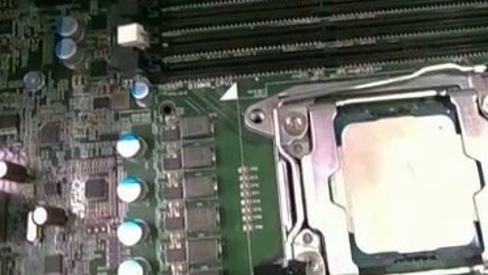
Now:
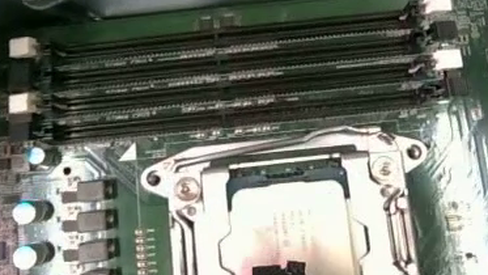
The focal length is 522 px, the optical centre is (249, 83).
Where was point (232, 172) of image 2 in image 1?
[338, 108]
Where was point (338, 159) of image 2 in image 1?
[445, 96]
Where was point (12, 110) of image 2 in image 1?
[121, 41]
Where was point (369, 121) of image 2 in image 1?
[472, 62]
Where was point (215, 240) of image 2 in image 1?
[324, 175]
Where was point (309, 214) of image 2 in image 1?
[421, 148]
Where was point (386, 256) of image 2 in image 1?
out of view
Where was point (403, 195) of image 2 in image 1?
out of view
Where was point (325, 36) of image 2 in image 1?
out of view
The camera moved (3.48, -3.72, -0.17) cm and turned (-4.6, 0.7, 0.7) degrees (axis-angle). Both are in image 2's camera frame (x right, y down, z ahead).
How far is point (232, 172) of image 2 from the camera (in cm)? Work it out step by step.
Same point in image 1: (338, 108)
Lens distortion: small
With the camera's turn undone = (338, 108) rotated by (4.6, -0.7, -0.7) degrees = (331, 65)
Parallax in y = 65 - 172 = -107 px
Pixels from centre = 65 - 83 = -18 px
Depth = (focal length * move down - pixels from centre * move ahead) / parallax = (522 * (-3.72) - (-18) * (-0.17)) / (-107) = (-1941.84 - 3.06) / (-107) = -1944.9 / (-107) = 18.2 cm
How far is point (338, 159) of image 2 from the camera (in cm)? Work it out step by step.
Same point in image 1: (445, 96)
Lens distortion: small
With the camera's turn undone = (445, 96) rotated by (4.6, -0.7, -0.7) degrees = (438, 52)
Parallax in y = 52 - 159 = -107 px
Pixels from centre = 52 - 83 = -31 px
Depth = (focal length * move down - pixels from centre * move ahead) / parallax = (522 * (-3.72) - (-31) * (-0.17)) / (-107) = (-1941.84 - 5.27) / (-107) = -1947.11 / (-107) = 18.2 cm
